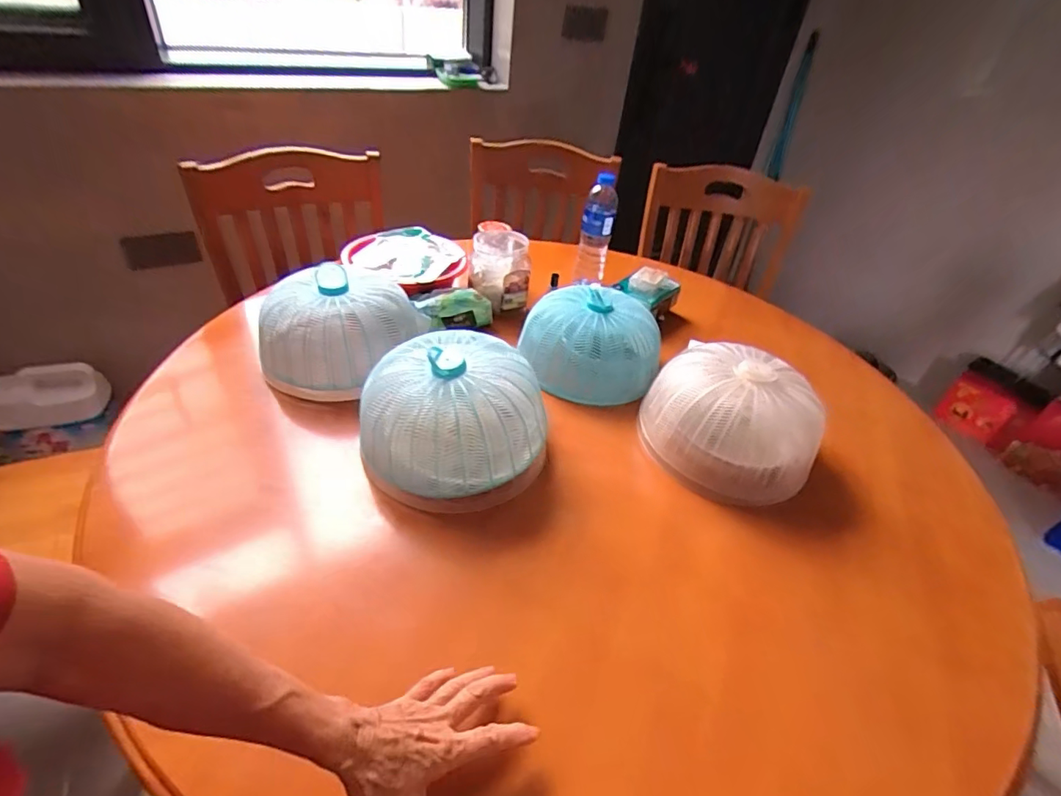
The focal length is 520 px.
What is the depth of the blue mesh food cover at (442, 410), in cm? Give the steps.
Edge pixels: (358, 421), (548, 421)
Physical span ≈ 23.9 cm
Apparent span = 548 - 358 = 190 px
Distance from the camera = focal length × physical span / apparent span = 520 × 23.9 / 190 = 65.4 cm
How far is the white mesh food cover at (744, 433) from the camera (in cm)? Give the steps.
Edge pixels: (655, 378), (813, 467)
Physical span ≈ 25.5 cm
Apparent span = √((813 - 655)² + (467 - 378)²) = 181 px
Distance from the camera = focal length × physical span / apparent span = 520 × 25.5 / 181 = 73.3 cm
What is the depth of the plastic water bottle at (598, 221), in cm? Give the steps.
Edge pixels: (607, 171), (585, 283)
Physical span ≈ 23.9 cm
Apparent span = √((607 - 585)² + (283 - 171)²) = 114 px
Distance from the camera = focal length × physical span / apparent span = 520 × 23.9 / 114 = 109.0 cm
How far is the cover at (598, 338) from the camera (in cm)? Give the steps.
Edge pixels: (517, 345), (661, 345)
Physical span ≈ 23.8 cm
Apparent span = 661 - 517 = 144 px
Distance from the camera = focal length × physical span / apparent span = 520 × 23.8 / 144 = 85.9 cm
